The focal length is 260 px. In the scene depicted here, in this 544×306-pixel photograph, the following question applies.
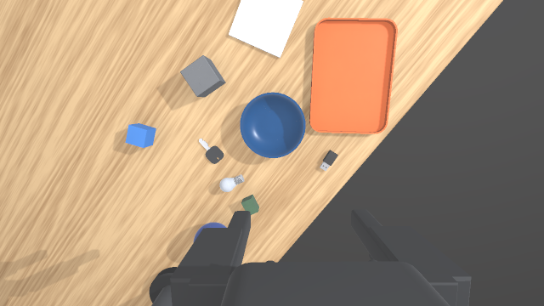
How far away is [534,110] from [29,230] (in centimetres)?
164.9

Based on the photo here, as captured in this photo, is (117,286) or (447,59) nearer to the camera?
(447,59)

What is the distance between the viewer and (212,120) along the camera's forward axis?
1.396 feet

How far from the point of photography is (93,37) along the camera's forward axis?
1.345 ft

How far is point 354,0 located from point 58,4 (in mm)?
457

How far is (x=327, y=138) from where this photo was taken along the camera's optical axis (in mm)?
422

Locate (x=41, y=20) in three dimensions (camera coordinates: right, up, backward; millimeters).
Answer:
(-367, 210, -409)

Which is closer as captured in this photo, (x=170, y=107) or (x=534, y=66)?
(x=170, y=107)

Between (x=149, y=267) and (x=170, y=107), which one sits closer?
(x=170, y=107)

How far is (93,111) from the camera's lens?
0.43 m

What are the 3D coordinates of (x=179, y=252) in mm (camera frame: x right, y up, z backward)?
(-170, -182, -474)

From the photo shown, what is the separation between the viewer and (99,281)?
494 millimetres

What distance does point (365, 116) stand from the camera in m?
0.41

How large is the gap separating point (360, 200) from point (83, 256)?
39.46 inches

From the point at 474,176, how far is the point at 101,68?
135.8 cm

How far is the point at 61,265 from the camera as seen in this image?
0.49 meters

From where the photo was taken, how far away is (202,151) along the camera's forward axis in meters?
0.44
